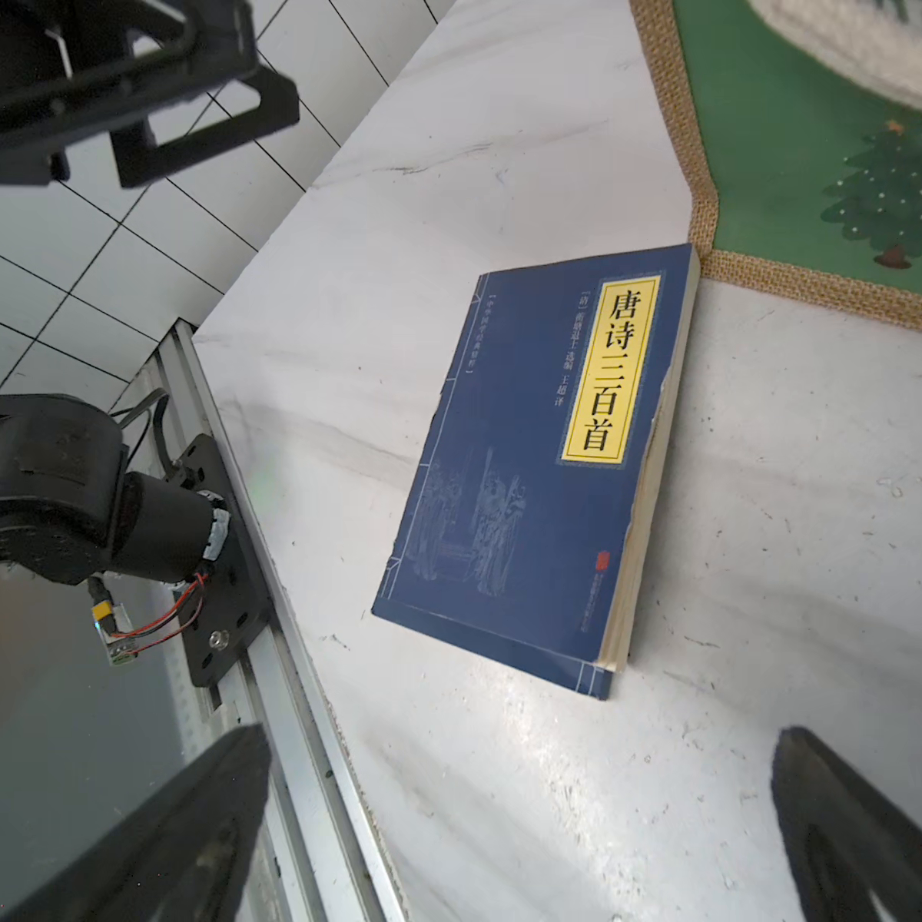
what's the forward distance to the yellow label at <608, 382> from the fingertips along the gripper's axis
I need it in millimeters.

Looks like 168 millimetres.

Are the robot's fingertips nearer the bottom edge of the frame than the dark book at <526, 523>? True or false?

True.

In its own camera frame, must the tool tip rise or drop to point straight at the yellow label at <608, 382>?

Up, as the camera sees it.

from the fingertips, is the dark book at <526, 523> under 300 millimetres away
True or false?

True

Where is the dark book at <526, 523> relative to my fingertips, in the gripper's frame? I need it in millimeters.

Go 2 millimetres right, 41 millimetres down and 136 millimetres forward.

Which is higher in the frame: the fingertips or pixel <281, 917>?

In the frame, the fingertips appear higher than pixel <281, 917>.

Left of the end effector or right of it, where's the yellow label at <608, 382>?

Hmm, right.

